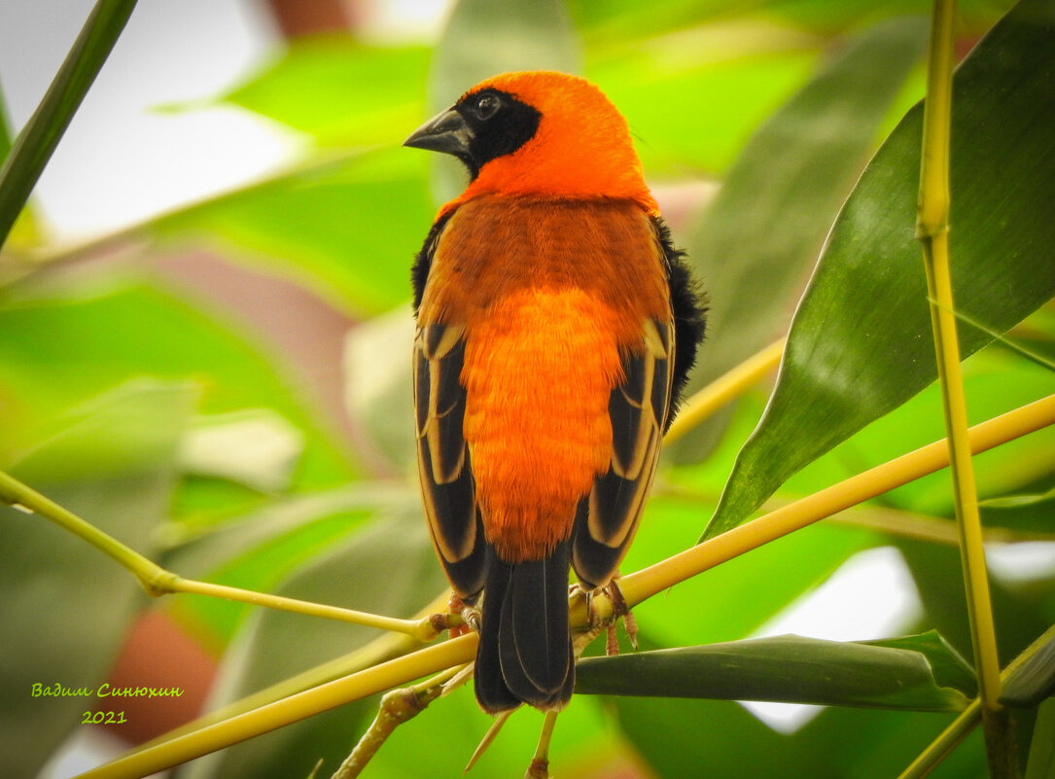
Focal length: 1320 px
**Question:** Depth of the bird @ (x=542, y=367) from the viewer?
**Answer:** Approximately 25.4 cm.

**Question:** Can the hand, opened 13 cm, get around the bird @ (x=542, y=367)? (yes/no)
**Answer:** Yes

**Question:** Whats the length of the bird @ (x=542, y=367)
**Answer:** Estimated 12.5 cm.

